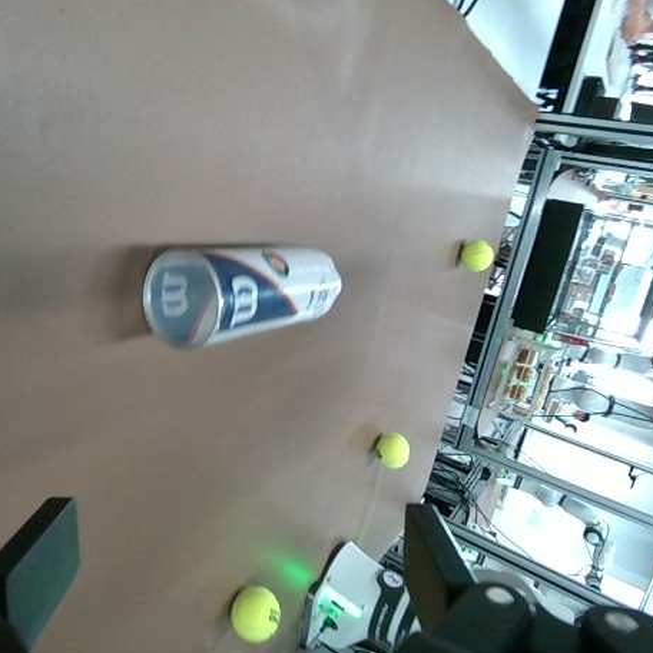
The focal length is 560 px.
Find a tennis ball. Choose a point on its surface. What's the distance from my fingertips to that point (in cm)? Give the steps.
Where the fingertips would meet: at (241, 533), depth ≈ 16.4 cm
Tennis ball: at (254, 610), depth ≈ 74.8 cm
Forward = object depth - fingertip depth = 74.8 - 16.4 = 58.4 cm
Right of the fingertips ≈ -2.0 cm
Down from the fingertips ≈ 32.6 cm
Straight-line distance = √(forward² + right² + down²) = √(58.4² + (-2.0)² + 32.6²) = 66.9 cm
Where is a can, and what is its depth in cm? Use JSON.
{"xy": [206, 295], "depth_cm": 43.4}
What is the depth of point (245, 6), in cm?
43.2
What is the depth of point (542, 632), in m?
0.102
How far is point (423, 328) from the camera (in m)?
1.141
